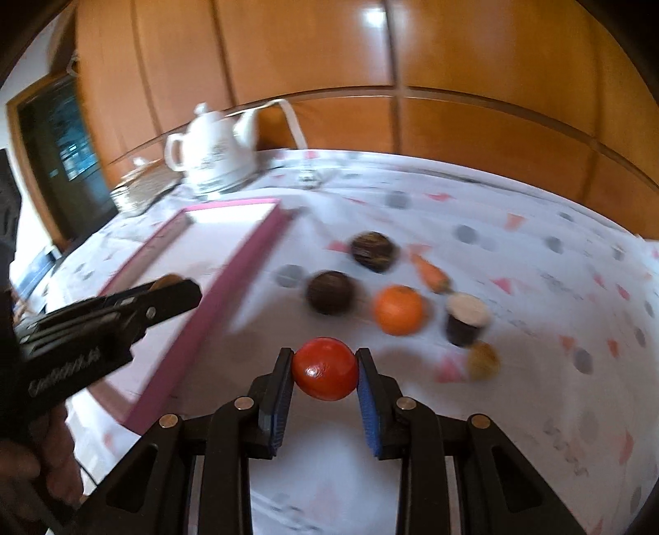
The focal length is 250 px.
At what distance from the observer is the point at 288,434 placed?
14.2 cm

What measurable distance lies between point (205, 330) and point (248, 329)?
41mm

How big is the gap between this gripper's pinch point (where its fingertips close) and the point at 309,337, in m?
0.067

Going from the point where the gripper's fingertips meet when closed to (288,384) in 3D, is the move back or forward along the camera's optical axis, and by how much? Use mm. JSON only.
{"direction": "back", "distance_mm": 32}

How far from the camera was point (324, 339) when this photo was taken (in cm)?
11.2

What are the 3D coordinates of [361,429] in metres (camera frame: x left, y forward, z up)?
(-0.024, 0.141, -0.090)

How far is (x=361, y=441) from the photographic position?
13.5cm

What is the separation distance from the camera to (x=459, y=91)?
0.279 metres

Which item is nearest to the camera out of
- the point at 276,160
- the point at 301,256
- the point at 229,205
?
the point at 301,256

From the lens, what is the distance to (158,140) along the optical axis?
2.098 feet

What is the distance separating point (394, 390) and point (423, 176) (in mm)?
388

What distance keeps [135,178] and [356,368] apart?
69.3 cm

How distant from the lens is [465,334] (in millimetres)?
165

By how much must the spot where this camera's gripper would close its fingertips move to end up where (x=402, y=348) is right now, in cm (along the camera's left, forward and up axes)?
(-5.9, 5.2, -1.0)

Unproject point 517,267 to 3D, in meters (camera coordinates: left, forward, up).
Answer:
(-0.220, 0.226, 0.022)

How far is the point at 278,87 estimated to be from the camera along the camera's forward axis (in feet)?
1.320

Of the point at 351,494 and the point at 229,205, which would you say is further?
the point at 229,205

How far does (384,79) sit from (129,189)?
622mm

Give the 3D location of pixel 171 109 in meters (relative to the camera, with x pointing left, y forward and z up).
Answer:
(0.464, 0.527, 0.544)

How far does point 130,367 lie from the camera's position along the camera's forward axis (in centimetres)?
18.4

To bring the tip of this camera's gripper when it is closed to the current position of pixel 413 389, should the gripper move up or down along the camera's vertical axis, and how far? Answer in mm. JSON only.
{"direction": "down", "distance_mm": 34}

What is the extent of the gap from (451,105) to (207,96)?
1.879ft

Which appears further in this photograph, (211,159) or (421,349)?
(211,159)

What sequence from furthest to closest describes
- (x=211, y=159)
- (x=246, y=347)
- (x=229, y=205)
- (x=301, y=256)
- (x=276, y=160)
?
1. (x=276, y=160)
2. (x=211, y=159)
3. (x=229, y=205)
4. (x=301, y=256)
5. (x=246, y=347)

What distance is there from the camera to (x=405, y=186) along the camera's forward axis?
0.353 metres

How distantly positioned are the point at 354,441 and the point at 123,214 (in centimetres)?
78.3

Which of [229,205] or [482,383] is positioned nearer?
[482,383]
